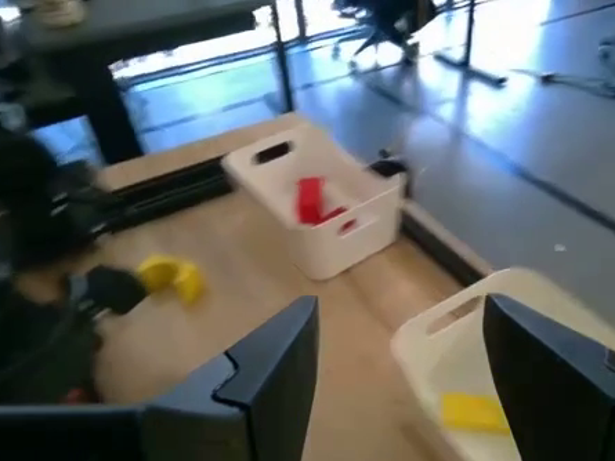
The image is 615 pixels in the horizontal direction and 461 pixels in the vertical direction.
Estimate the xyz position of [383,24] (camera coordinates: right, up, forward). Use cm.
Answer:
(52.9, 142.3, 305.3)

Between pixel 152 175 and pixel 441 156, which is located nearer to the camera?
pixel 152 175

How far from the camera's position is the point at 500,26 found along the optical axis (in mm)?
3711

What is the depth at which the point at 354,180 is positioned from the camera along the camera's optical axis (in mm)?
574

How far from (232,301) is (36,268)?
0.258 meters

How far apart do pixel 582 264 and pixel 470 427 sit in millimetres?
1530

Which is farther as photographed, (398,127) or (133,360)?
(398,127)

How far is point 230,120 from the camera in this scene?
272.0 centimetres

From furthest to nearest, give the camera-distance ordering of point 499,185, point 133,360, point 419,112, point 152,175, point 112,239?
point 419,112
point 499,185
point 152,175
point 112,239
point 133,360

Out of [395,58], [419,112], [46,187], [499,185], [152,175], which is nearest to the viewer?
[46,187]

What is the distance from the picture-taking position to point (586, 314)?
311mm

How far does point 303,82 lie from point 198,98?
2.391ft

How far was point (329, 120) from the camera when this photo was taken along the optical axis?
8.942ft

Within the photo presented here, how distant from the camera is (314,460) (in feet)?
1.124

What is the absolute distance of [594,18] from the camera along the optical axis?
3.695m

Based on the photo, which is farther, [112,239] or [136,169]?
[136,169]

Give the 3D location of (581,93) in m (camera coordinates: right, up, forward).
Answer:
(1.743, 0.881, 2.661)

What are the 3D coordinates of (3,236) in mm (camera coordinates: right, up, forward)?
(-348, -7, 562)

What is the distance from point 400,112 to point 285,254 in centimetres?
237.2

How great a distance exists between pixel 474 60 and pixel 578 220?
192.2cm

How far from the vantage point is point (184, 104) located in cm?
296.0

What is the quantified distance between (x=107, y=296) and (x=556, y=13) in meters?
4.728

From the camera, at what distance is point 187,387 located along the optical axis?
66 millimetres
